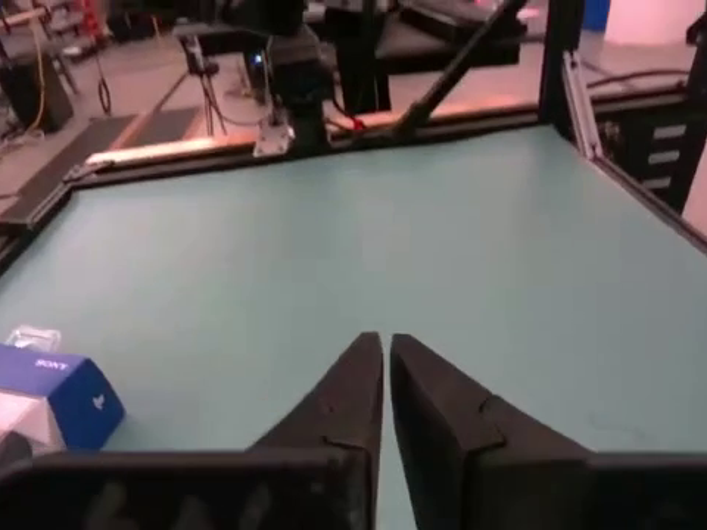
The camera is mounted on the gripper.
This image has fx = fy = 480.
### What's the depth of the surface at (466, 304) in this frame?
0.468 m

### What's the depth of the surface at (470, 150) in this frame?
0.736 m

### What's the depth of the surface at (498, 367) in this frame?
0.397 m

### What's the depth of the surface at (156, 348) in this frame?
0.459 m

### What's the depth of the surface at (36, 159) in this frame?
3.507 m

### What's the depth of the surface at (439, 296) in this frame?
0.480 m

